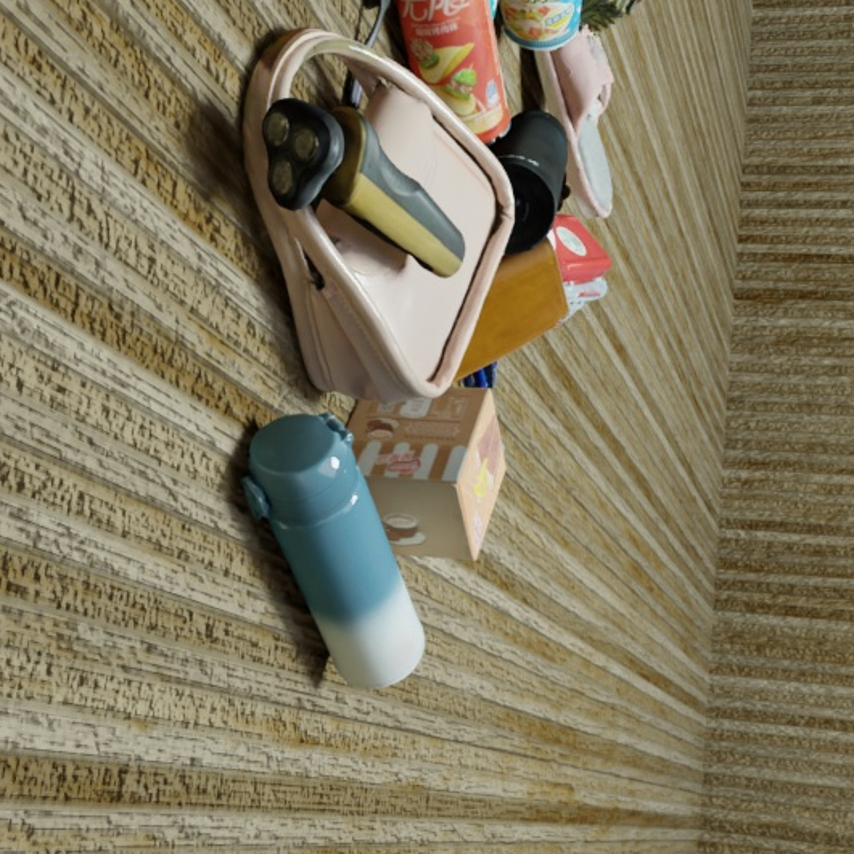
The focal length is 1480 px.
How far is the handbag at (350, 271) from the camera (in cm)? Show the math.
Edges: (324, 29), (436, 397)
Actual size parallel to the image plane: about 24.2 cm
Apparent size = sqrt((436 - 324)^2 + (397 - 29)^2) = 385 px
Distance from the camera = focal length * actual size / apparent size = 1480 * 24.2 / 385 = 93.0 cm
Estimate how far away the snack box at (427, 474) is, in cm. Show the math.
Edges: (455, 386), (454, 560)
Actual size parallel to the image plane: about 12.0 cm
Apparent size = sqrt((455 - 454)^2 + (560 - 386)^2) = 174 px
Distance from the camera = focal length * actual size / apparent size = 1480 * 12.0 / 174 = 102.1 cm
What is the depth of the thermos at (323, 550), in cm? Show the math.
Edges: (281, 416), (382, 688)
Actual size parallel to the image plane: about 18.0 cm
Apparent size = sqrt((382 - 281)^2 + (688 - 416)^2) = 290 px
Distance from the camera = focal length * actual size / apparent size = 1480 * 18.0 / 290 = 91.9 cm
